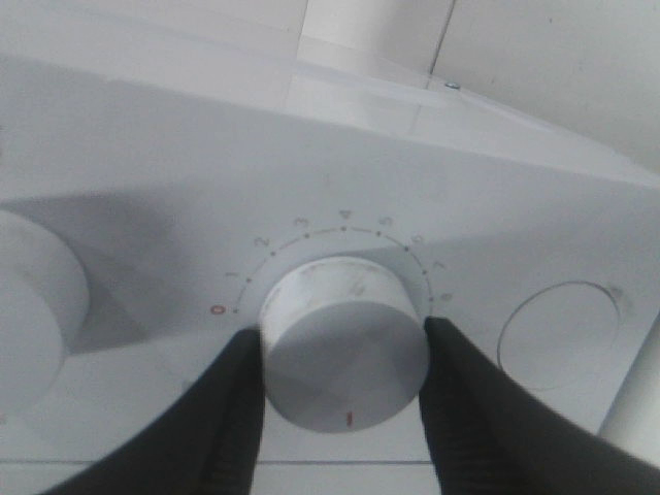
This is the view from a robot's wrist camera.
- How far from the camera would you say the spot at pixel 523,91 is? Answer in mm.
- 247 millimetres
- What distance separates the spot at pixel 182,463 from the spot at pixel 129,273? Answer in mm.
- 51 millimetres
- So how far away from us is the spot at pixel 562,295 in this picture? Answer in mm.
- 135 millimetres
